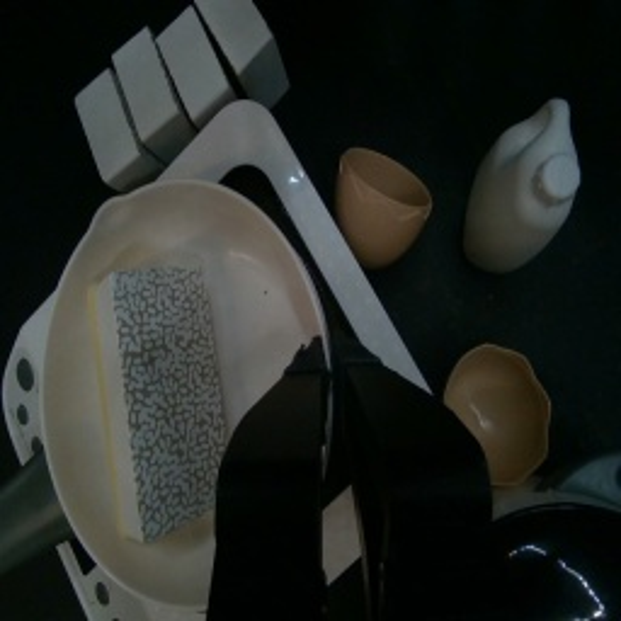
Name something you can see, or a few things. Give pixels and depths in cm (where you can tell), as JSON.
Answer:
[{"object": "small cup", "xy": [382, 202], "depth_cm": 17.7}, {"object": "white bottle", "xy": [527, 178], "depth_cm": 14.3}, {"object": "pan", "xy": [263, 282]}]

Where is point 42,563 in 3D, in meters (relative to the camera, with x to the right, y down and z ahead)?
(-0.162, 0.115, 0.226)

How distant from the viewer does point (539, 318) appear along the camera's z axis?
19.9 cm

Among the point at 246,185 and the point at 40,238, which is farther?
the point at 40,238

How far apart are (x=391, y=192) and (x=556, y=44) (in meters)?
0.126

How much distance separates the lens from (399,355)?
0.587 ft

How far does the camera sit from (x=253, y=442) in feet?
0.264

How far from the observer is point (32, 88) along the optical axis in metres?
0.274

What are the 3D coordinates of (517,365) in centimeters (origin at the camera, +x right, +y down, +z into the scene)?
(9.7, 2.0, 17.8)

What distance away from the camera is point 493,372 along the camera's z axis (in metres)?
0.183

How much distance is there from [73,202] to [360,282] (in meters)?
0.204

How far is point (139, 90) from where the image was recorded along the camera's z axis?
214 millimetres

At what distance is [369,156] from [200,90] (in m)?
0.098

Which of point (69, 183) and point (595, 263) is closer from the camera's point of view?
point (595, 263)

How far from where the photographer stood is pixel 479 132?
21.7cm

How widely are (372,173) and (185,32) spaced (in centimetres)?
12.5

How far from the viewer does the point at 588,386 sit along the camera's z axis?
0.630 ft

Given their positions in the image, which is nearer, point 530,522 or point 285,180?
point 530,522
